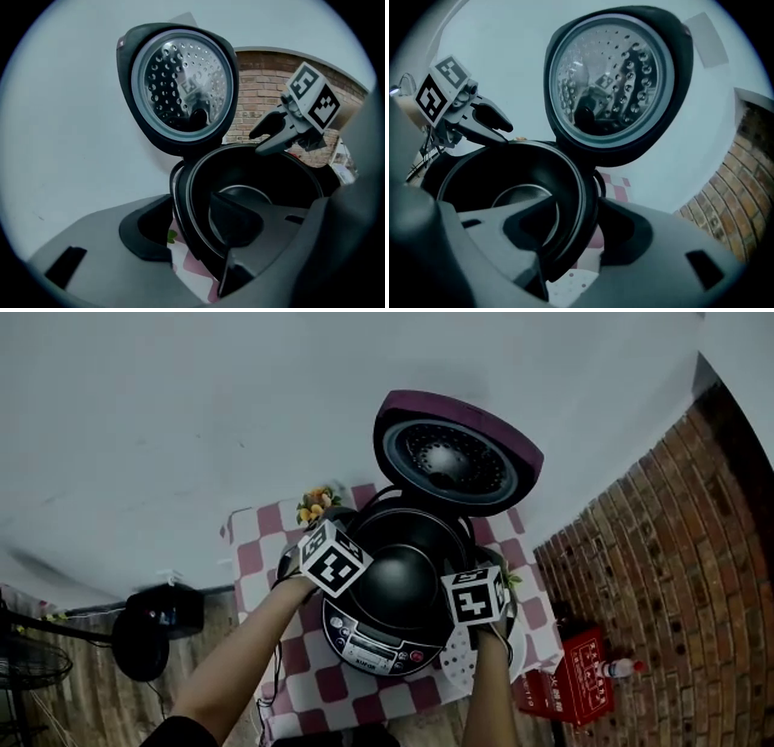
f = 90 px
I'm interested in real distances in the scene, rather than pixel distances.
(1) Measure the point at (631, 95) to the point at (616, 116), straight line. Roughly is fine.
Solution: approx. 4 centimetres
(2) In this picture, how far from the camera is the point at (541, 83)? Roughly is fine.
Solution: approx. 28 centimetres
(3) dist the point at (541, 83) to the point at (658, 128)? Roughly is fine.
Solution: approx. 39 centimetres
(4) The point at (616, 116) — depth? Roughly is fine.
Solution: approx. 12 centimetres
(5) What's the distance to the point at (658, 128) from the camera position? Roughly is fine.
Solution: approx. 8 centimetres
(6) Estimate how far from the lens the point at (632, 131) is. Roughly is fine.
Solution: approx. 11 centimetres
